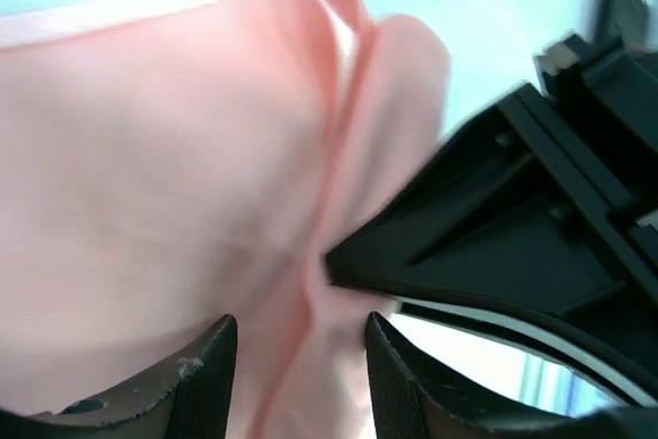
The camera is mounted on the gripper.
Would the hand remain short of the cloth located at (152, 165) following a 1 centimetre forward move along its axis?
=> Yes
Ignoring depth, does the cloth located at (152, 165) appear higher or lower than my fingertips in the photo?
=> Higher
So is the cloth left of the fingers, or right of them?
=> Left
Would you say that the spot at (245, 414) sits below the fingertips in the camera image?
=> Yes
